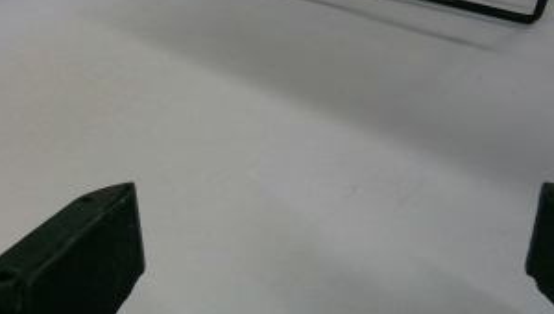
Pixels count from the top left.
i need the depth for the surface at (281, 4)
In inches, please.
9.9in
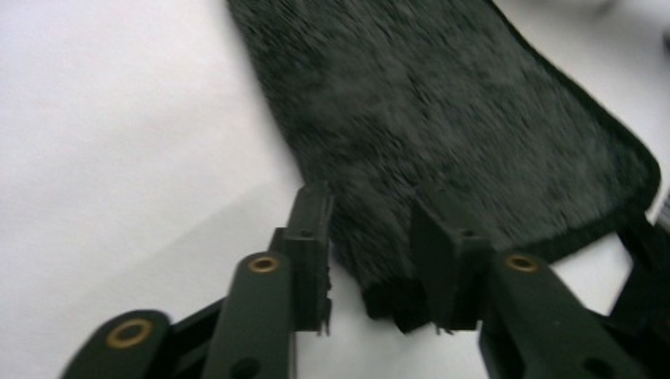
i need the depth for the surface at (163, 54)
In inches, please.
6.2in
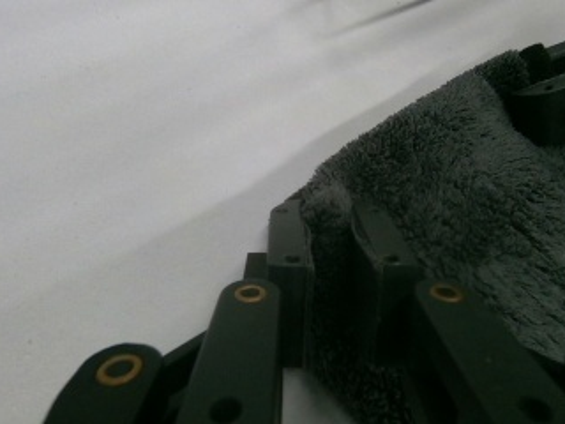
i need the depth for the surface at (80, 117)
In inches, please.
4.7in
